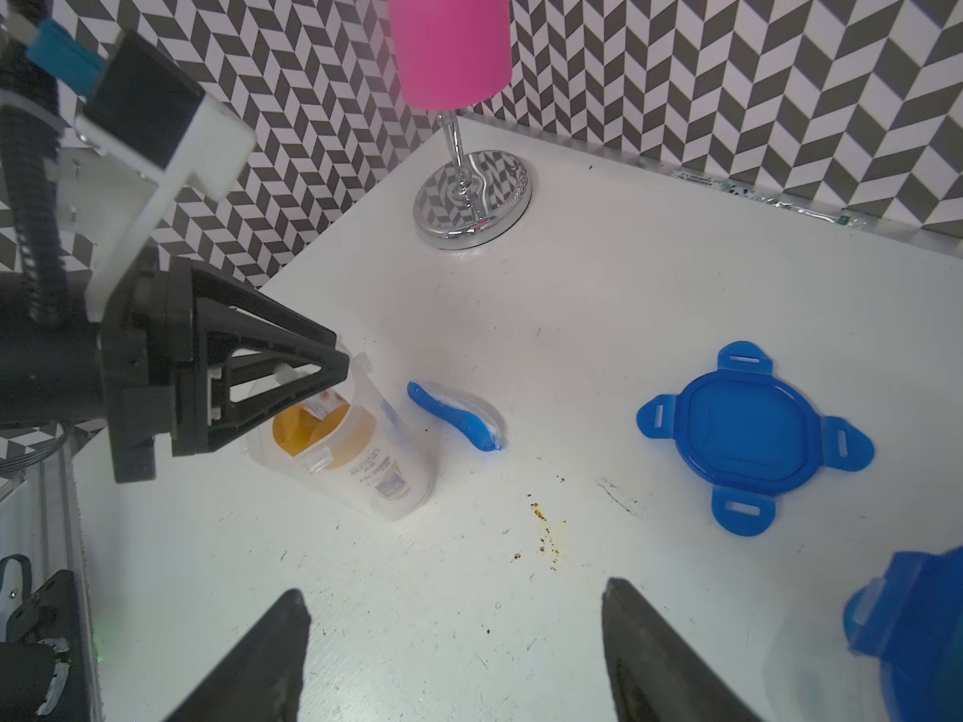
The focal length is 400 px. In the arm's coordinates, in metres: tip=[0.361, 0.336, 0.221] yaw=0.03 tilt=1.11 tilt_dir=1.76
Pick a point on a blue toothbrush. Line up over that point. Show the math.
Blue toothbrush: pixel (456, 416)
Where the gripper would land: (530, 661)
Gap right in the picture ~ -0.037 m
Gap up in the picture ~ 0.160 m
Picture right, in the arm's axes = (cos(yaw), sin(yaw)) = (cos(0.03), sin(0.03)) = (1.000, 0.030)
Picture up, in the arm's axes = (-sin(yaw), cos(yaw)) = (-0.030, 1.000)
Move = gap right * picture right + gap up * picture up = -0.037 * (1.000, 0.030) + 0.160 * (-0.030, 1.000) = (-0.042, 0.159) m
New position = tip + move = (0.361, 0.336) + (-0.042, 0.159) = (0.319, 0.495) m
Length of the move = sqrt((-0.042)**2 + 0.159**2) = 0.164 m
Lined up before moving (within 0.02 m)? 0.164 >= 0.02, so no
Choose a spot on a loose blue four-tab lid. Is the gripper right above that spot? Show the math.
Loose blue four-tab lid: pixel (754, 432)
Where the gripper would land: (530, 661)
Gap right in the picture ~ 0.166 m
Gap up in the picture ~ 0.120 m
Picture right, in the arm's axes = (cos(yaw), sin(yaw)) = (cos(0.03), sin(0.03)) = (1.000, 0.030)
Picture up, in the arm's axes = (-sin(yaw), cos(yaw)) = (-0.030, 1.000)
Move = gap right * picture right + gap up * picture up = 0.166 * (1.000, 0.030) + 0.120 * (-0.030, 1.000) = (0.162, 0.125) m
New position = tip + move = (0.361, 0.336) + (0.162, 0.125) = (0.523, 0.461) m
Length of the move = sqrt(0.162**2 + 0.125**2) = 0.205 m
Lined up (within 0.02 m)? 0.205 >= 0.02, so no
